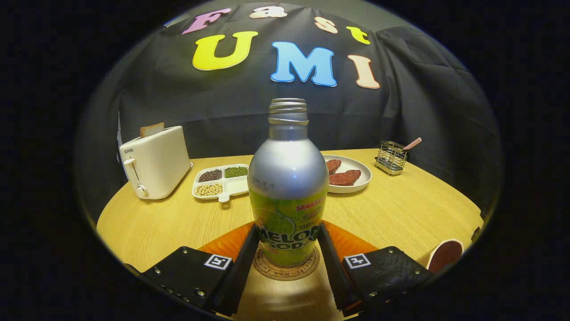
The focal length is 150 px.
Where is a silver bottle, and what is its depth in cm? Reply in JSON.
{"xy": [287, 175], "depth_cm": 8.3}
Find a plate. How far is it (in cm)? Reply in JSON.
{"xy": [349, 164], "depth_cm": 39.5}
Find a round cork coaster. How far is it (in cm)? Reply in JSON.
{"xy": [279, 273], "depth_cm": 11.5}
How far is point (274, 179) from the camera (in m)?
0.084
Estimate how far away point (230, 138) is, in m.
0.533
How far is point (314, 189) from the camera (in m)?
0.088
